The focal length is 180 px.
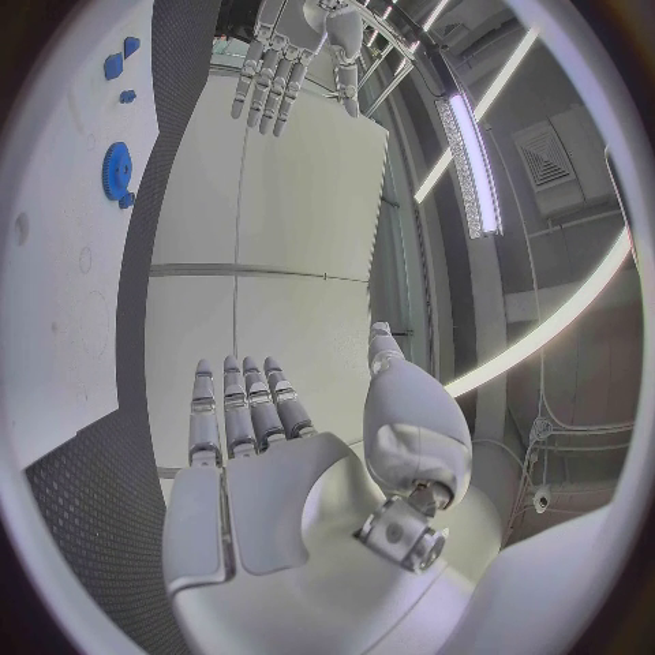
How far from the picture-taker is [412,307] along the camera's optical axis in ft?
7.21

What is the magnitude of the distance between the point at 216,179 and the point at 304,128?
55.7cm

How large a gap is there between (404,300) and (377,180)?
145.5cm

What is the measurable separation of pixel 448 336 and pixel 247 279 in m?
2.22

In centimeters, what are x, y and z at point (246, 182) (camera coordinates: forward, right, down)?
(79.7, -39.0, -60.3)

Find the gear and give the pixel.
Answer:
(116, 169)

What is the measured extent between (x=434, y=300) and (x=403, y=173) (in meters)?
1.46

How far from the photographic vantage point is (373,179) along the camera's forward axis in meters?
1.07

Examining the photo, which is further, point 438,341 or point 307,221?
point 438,341

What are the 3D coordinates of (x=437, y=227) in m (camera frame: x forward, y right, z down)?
(1.990, 1.514, -1.047)

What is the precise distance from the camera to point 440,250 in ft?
6.50

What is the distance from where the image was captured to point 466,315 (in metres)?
1.80

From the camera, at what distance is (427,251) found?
1962mm

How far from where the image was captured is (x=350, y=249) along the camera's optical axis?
43.92 inches

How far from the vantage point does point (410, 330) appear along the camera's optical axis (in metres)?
2.22

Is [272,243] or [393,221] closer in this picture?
[272,243]

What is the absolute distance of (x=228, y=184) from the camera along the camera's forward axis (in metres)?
0.77
